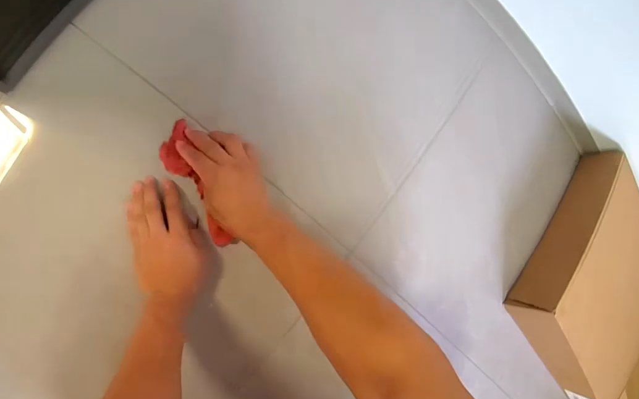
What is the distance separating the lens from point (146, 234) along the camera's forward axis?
446mm

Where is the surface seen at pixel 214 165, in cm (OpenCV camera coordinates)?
(-12.6, -4.2, 44.8)

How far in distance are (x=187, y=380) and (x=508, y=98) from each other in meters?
0.75

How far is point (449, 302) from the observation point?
611 millimetres

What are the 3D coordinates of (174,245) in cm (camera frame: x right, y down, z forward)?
(-18.2, 5.6, 45.2)

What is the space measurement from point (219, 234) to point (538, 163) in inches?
24.61

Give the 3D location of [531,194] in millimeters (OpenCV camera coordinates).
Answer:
(426, -19, 675)

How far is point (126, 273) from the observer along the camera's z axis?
1.478ft

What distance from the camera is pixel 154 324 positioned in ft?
1.27

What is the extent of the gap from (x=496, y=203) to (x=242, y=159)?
18.27 inches

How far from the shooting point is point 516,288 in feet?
2.09

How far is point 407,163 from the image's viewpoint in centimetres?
59.7

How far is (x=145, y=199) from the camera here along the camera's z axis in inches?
17.91

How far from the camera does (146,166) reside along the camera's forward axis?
48.2cm

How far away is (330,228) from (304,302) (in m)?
0.19

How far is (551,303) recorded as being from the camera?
55.3 centimetres
